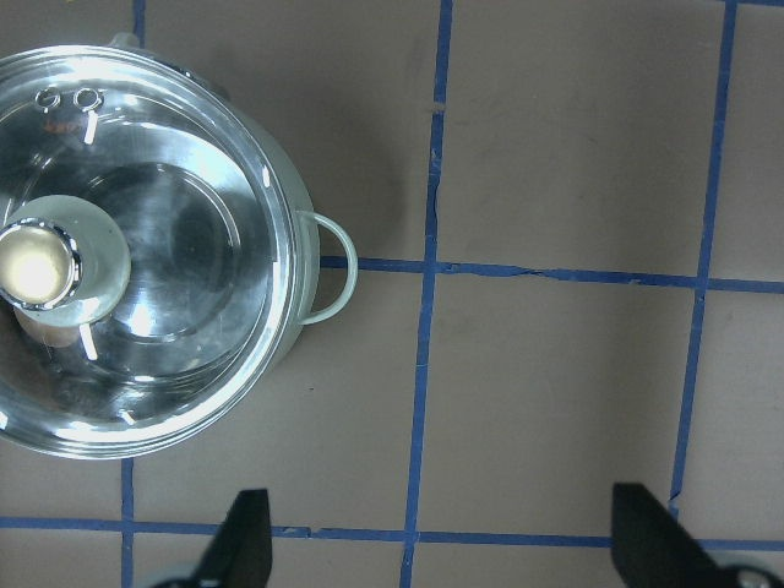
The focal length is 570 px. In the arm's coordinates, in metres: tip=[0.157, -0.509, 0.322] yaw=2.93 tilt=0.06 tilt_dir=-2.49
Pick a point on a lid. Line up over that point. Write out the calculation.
Lid: pixel (104, 128)
Going straight down, the gripper lands at: (396, 345)
Offset right in the image ~ -0.197 m
Offset up in the image ~ 0.164 m
Image right, in the arm's axes = (cos(yaw), sin(yaw)) = (cos(2.93), sin(2.93)) = (-0.978, 0.210)
Image up, in the arm's axes = (-sin(yaw), cos(yaw)) = (-0.210, -0.978)
Move = offset right * image right + offset up * image up = -0.197 * (-0.978, 0.210) + 0.164 * (-0.210, -0.978) = (0.158, -0.202) m
Goal = tip + move = (0.157, -0.509) + (0.158, -0.202) = (0.315, -0.711) m
Distance to move = sqrt(0.158**2 + (-0.202)**2) = 0.256 m
Lined up before moving (within 0.02 m)? 0.256 >= 0.02, so no
